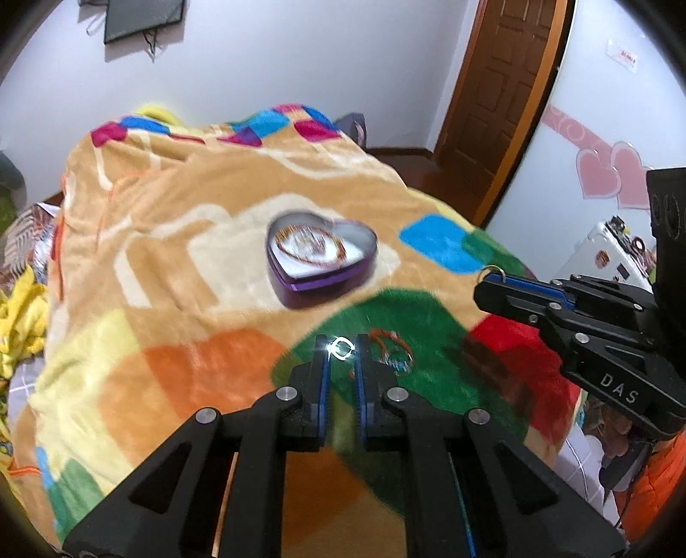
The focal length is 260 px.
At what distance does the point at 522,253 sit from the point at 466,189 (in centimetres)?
95.2

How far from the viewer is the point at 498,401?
6.38 inches

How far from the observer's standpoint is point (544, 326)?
96 mm

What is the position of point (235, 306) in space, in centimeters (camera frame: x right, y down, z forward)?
(-8.6, 2.3, 19.8)

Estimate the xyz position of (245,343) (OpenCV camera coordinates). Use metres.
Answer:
(-0.070, 0.047, 0.175)

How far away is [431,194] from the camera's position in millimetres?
1636

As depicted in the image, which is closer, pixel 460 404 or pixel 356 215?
pixel 460 404

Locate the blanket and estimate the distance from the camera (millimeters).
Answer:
(172, 266), 206 millimeters

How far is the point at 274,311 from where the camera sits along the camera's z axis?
0.199 meters

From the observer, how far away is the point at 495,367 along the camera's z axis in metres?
0.183

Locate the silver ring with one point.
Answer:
(342,348)

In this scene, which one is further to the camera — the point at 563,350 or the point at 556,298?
the point at 556,298

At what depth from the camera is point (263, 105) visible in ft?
3.857

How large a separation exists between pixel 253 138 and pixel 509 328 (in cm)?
70.8

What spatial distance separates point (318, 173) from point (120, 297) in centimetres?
28.8

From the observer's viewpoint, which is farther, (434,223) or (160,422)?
(434,223)

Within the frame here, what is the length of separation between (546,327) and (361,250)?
0.161 metres

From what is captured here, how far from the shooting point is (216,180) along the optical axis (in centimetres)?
28.1

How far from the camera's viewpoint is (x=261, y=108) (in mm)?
1185
